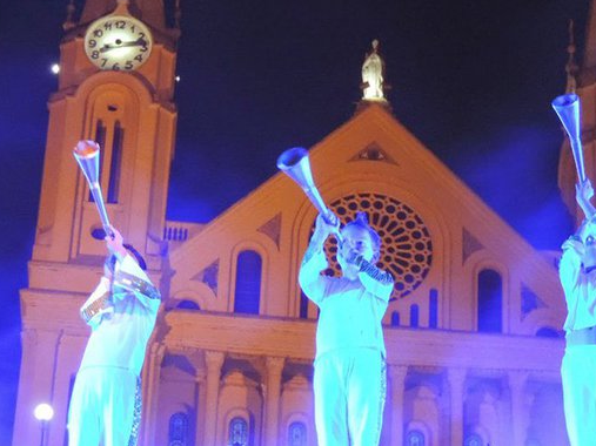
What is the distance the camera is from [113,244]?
982 centimetres

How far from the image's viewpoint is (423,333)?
28.1 meters

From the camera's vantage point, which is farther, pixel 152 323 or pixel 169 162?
pixel 169 162

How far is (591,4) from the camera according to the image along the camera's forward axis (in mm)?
33113

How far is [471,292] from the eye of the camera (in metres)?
29.1

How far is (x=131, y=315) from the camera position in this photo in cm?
990

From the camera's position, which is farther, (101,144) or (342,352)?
(101,144)

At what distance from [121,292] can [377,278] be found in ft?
6.64

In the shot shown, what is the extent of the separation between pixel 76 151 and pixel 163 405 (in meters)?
19.0

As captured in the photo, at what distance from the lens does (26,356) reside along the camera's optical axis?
26.8 m

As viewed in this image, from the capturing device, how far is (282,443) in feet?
89.8

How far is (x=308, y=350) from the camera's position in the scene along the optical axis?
27799 mm

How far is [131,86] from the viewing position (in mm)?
29007

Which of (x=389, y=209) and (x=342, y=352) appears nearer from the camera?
(x=342, y=352)

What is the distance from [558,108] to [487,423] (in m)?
20.2

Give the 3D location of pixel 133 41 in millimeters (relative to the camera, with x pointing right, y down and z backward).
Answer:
(-3870, -4275, -29615)

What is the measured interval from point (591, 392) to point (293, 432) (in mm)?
19060

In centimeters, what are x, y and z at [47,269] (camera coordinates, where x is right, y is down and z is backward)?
(-545, 101, -2758)

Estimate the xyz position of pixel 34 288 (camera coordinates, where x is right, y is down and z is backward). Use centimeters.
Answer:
(-567, 140, -2731)

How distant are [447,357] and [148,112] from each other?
8833 mm

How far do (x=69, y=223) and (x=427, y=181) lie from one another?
8.44 m
